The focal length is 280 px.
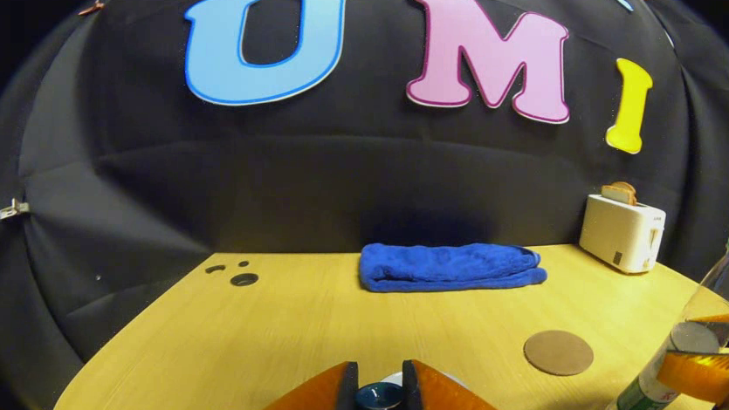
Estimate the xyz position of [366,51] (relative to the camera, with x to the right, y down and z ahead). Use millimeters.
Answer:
(-2, -315, 437)

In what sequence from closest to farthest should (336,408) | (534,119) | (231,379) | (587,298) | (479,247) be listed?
(336,408) → (231,379) → (587,298) → (534,119) → (479,247)

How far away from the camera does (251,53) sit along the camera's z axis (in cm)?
41.2

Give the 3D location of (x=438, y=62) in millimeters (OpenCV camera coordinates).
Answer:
(128, -300, 443)

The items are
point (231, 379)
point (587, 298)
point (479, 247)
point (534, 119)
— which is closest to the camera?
point (231, 379)

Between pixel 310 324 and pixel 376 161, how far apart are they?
1.126ft

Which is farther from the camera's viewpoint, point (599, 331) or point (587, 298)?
point (587, 298)

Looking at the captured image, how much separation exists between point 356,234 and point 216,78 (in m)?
0.467

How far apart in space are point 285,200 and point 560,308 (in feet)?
1.837

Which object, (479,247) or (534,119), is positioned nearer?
(534,119)

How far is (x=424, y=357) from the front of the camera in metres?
0.281

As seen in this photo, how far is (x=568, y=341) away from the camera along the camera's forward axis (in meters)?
0.256

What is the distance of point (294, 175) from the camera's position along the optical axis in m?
0.539

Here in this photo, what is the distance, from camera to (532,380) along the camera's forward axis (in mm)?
204

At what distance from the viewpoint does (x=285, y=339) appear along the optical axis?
0.322 meters

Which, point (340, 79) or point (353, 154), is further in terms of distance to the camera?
point (353, 154)

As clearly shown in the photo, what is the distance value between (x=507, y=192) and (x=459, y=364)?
0.435 meters

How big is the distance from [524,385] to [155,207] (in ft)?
2.532

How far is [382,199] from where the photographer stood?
22.39 inches

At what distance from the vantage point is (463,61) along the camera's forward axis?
0.441 metres

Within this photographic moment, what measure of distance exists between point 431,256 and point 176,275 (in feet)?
2.090

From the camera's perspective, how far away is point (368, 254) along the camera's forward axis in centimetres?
58.6

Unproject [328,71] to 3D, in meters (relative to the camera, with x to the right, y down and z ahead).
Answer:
(-0.065, -0.268, 0.446)
